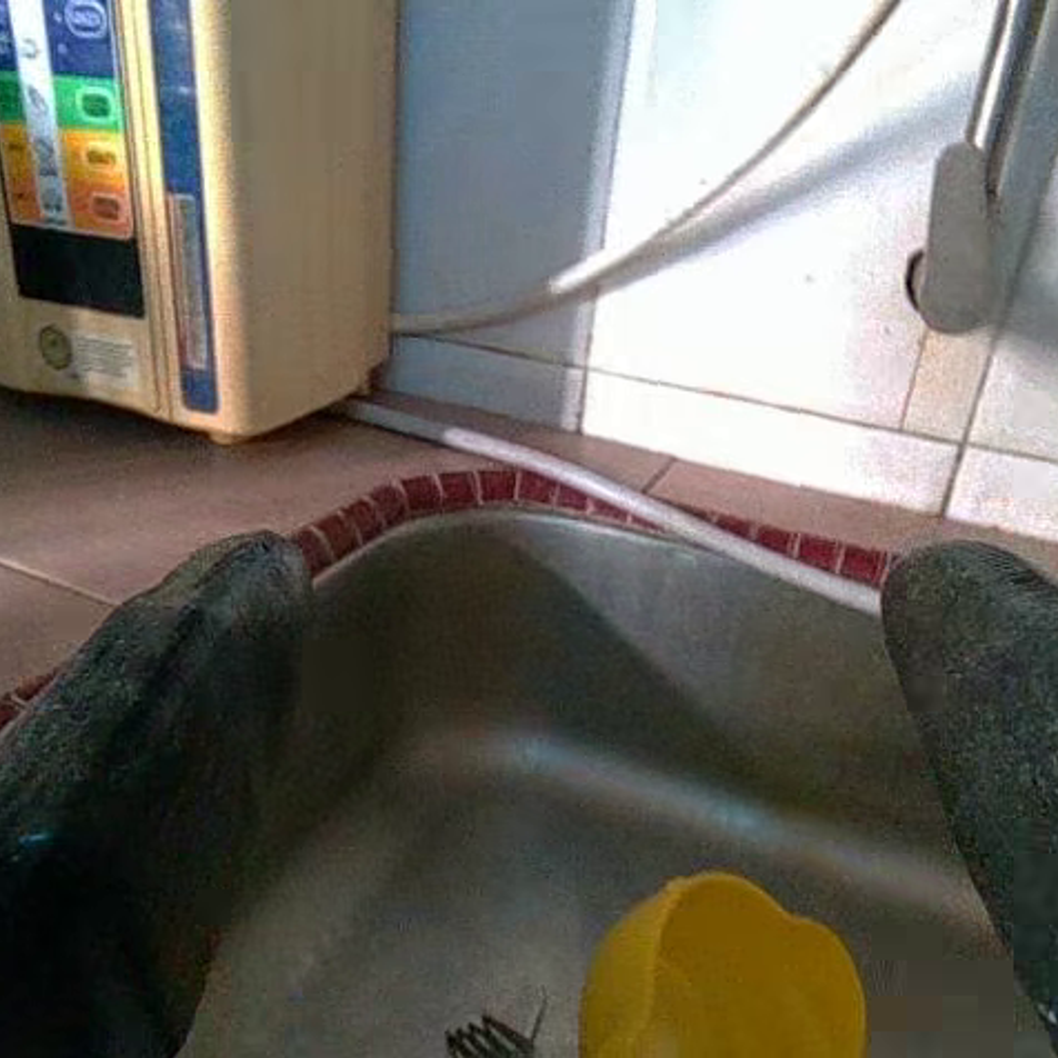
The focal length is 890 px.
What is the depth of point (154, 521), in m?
0.348
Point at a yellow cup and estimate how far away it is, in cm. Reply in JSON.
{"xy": [705, 976], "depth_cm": 30.6}
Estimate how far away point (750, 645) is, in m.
0.400
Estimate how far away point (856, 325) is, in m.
0.422
